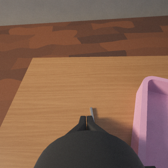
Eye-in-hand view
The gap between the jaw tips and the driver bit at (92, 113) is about 0.02 m.
